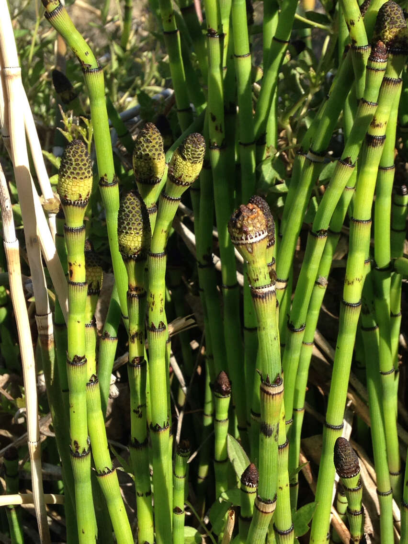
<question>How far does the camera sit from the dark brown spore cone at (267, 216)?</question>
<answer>Around 269 mm.</answer>
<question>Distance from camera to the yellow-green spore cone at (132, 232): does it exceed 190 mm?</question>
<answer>Yes.</answer>
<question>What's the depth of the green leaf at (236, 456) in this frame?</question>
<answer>Around 362 mm.</answer>
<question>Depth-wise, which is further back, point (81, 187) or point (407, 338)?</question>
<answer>Point (407, 338).</answer>
